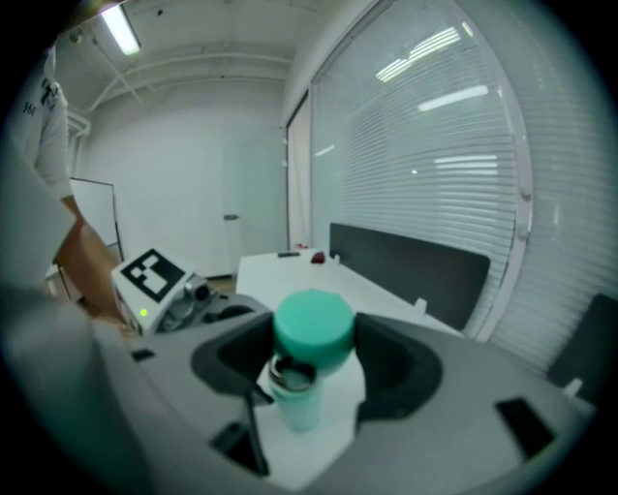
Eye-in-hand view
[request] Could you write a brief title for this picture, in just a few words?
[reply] Gripper view in a white office
[request] Depth reading at the mint-green lid @ (313,329) (cm)? Digits only.
[reply] 8.0
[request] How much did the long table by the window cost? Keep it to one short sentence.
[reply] I can't tell its price from a photo.
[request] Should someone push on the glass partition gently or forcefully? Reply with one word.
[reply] Gently
